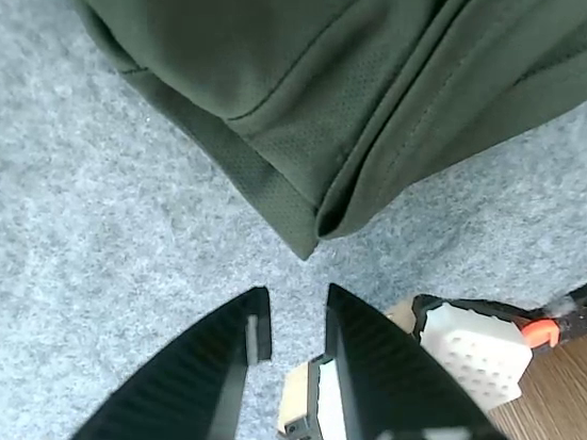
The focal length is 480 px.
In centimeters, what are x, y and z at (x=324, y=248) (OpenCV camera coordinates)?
(1.2, 1.1, 17.8)

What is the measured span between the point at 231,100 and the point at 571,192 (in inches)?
5.40

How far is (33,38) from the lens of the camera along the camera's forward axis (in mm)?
116

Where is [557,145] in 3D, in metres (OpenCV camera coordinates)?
(0.092, -0.026, 0.168)

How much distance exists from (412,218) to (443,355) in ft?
0.237

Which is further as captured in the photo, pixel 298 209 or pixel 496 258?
pixel 496 258

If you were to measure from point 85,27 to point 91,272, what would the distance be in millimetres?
82

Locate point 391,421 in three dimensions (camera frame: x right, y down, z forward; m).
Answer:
(0.017, 0.035, 0.084)

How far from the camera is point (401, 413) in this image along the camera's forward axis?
86mm

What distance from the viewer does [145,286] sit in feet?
0.564

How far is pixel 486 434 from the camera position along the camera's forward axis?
7.9 cm

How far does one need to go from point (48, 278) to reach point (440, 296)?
0.154 m

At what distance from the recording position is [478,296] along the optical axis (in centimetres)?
21.5

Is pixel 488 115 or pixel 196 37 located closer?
pixel 196 37

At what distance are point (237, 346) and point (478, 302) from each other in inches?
5.74

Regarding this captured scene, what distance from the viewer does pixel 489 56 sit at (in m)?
0.130

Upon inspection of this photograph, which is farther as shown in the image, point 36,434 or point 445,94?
point 36,434

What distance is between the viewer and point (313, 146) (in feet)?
0.462

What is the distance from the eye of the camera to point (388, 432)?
81mm

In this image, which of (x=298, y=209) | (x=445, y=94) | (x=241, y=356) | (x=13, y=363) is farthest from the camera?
(x=13, y=363)

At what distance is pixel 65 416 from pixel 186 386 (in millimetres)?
153

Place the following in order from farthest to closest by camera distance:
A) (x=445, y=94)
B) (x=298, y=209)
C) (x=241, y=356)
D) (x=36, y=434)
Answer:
1. (x=36, y=434)
2. (x=298, y=209)
3. (x=445, y=94)
4. (x=241, y=356)

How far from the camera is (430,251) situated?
0.625ft
